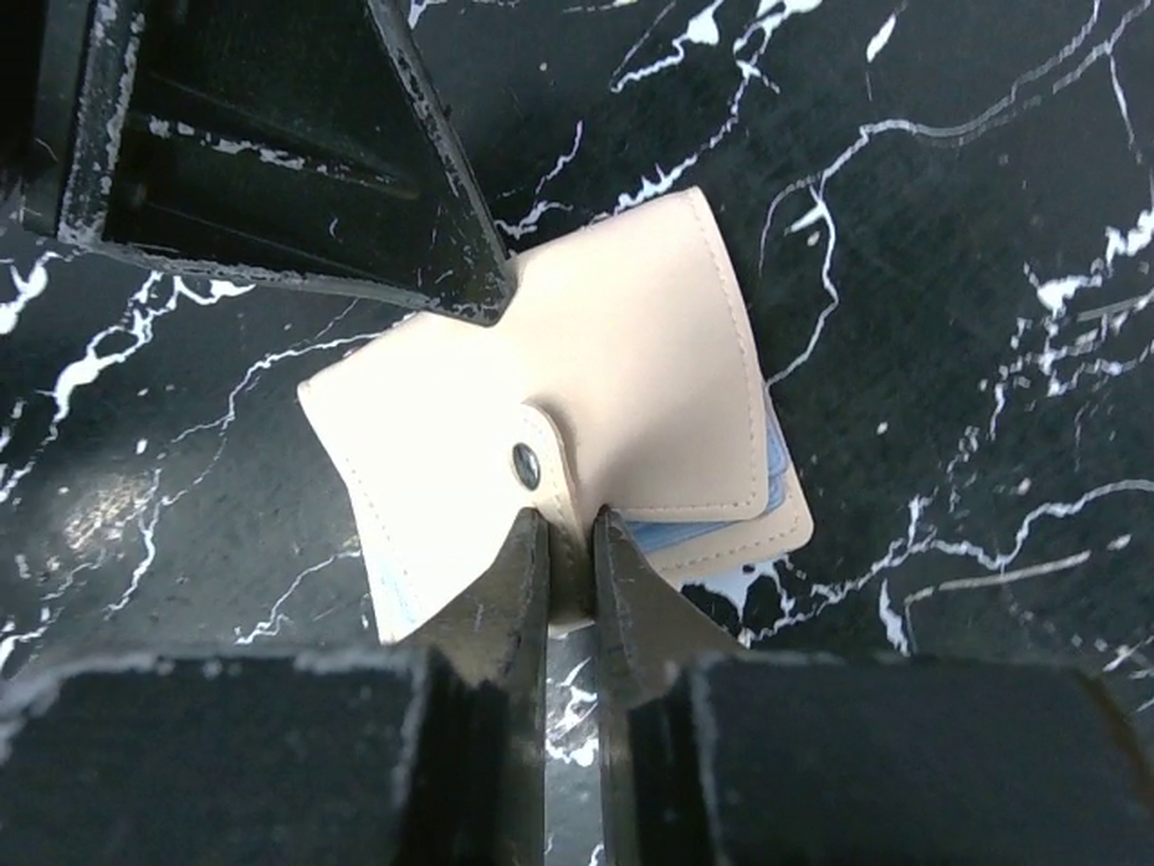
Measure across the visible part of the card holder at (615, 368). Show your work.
True span ≈ 9.8 cm
Edges: (354, 501), (756, 363)
Apparent span = √((756 − 354)² + (501 − 363)²) = 425 px
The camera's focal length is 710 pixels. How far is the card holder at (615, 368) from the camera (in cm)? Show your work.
Distance from the camera = focal length × true span ÷ apparent span = 710 × 9.8 ÷ 425 = 16.4 cm
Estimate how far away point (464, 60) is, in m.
0.18
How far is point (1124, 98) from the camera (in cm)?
14.2
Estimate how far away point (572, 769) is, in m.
0.16
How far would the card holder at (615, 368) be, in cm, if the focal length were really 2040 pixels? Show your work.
Distance from the camera = focal length × true span ÷ apparent span = 2040 × 9.8 ÷ 425 = 47.0 cm
